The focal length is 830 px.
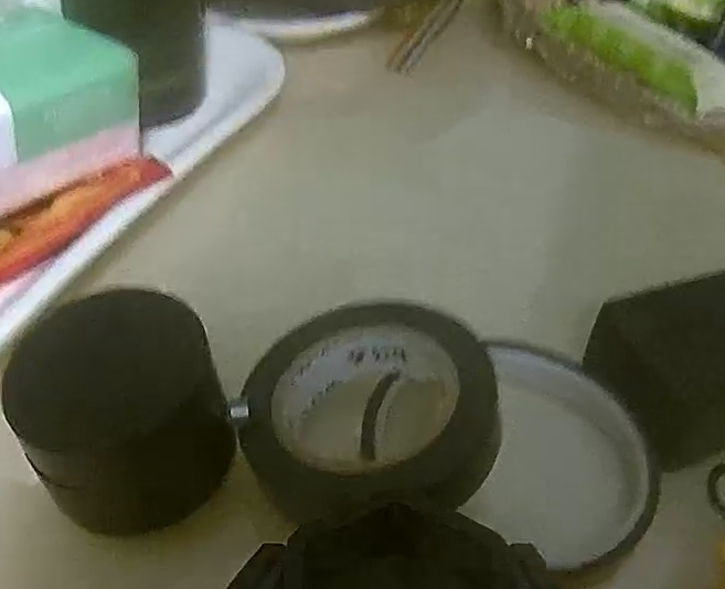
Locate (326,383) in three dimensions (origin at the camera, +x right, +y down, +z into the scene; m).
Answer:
(-0.011, 0.025, 0.235)

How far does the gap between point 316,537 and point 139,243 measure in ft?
0.638

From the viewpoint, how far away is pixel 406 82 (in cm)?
40.9

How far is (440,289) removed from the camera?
0.975ft

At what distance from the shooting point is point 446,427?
0.698 ft

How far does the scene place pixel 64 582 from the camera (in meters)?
0.203

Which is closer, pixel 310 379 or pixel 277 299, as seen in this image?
pixel 310 379

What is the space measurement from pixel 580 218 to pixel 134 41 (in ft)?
0.664

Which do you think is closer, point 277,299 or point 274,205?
point 277,299

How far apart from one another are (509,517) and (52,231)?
0.616 feet

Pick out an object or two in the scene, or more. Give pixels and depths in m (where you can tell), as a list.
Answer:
- black round tin (119,415): 0.192 m
- black power adapter (721,360): 0.240 m
- thin brown ring (588,453)
- white tray (230,106): 0.355 m

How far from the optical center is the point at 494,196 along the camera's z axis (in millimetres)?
341

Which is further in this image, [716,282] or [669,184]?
[669,184]

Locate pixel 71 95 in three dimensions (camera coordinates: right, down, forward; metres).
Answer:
(-0.106, -0.074, 0.281)

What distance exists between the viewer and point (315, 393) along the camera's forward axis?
0.233 meters

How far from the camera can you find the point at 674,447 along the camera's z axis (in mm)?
232

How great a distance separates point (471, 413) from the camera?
0.708 feet

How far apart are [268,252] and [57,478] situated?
0.135m
